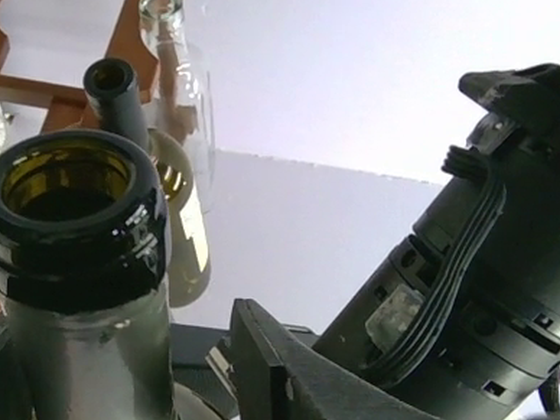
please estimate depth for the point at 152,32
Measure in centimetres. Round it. 42 centimetres
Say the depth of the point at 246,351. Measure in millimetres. 117 millimetres
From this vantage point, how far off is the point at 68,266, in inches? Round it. 3 inches
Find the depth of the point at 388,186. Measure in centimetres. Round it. 85 centimetres
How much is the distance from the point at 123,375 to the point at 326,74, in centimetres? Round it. 64 centimetres
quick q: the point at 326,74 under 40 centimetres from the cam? nope
